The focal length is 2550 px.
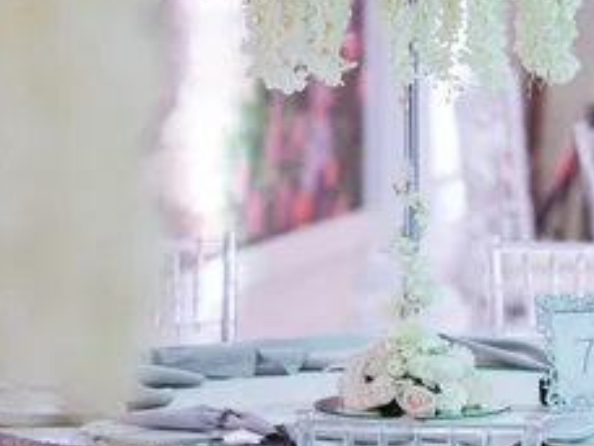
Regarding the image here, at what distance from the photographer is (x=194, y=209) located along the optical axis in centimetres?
891

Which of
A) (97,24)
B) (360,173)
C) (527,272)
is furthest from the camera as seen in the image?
(360,173)

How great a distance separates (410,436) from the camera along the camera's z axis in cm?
440

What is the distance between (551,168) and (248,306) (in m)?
1.78

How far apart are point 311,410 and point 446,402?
0.85 feet

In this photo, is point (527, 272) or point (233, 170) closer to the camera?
point (527, 272)

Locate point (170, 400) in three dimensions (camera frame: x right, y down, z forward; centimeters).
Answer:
(-24, 34, 495)

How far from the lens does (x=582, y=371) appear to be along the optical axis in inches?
186

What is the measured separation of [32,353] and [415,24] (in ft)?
5.87

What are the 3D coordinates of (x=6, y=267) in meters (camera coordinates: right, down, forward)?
(-0.33, 0.05, 2.94)

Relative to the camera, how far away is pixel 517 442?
4.46m

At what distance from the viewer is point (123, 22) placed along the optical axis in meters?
2.92

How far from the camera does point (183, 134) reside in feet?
28.9

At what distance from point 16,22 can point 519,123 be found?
7.06 m

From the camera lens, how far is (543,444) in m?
4.50

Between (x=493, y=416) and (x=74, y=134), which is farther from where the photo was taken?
(x=493, y=416)

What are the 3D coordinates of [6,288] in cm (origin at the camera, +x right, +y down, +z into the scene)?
(-33, 7, 294)

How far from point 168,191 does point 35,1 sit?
5.69m

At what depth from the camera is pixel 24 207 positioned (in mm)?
2920

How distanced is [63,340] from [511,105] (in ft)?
22.8

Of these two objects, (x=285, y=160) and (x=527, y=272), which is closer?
(x=527, y=272)

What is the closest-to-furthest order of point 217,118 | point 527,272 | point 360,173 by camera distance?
1. point 527,272
2. point 217,118
3. point 360,173

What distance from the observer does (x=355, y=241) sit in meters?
10.7
